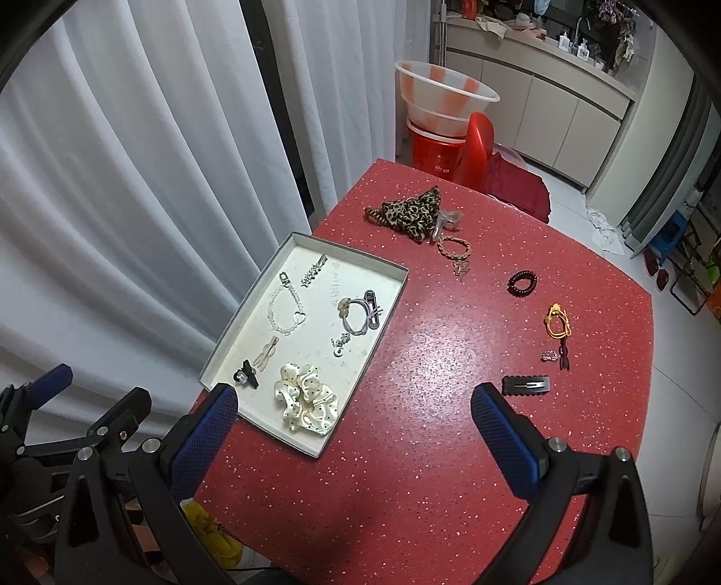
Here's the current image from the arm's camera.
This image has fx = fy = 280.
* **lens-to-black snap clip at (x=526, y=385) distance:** 33.4 cm
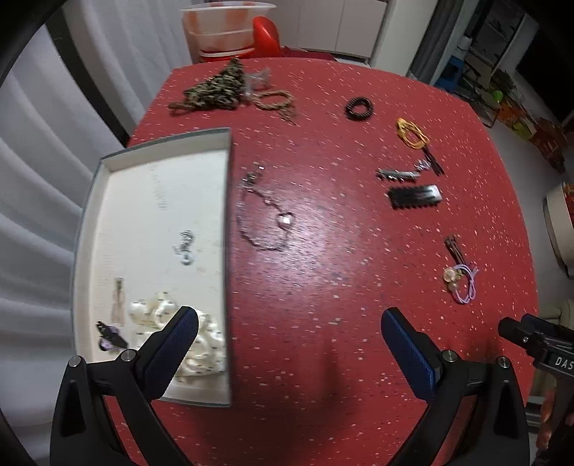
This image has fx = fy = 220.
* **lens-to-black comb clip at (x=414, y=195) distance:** 24.5 cm
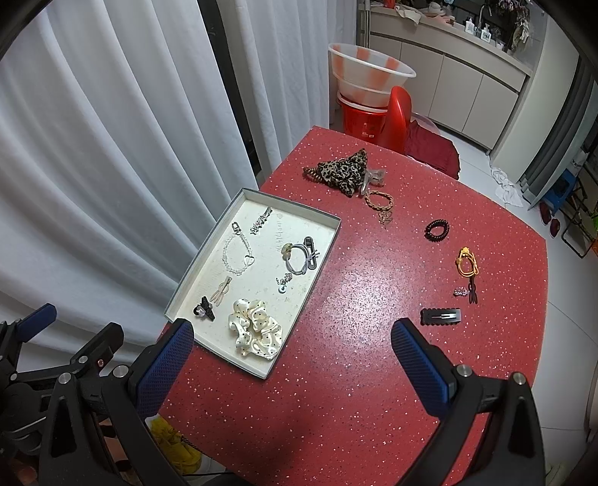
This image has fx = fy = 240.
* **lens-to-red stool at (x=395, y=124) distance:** 74.2 cm
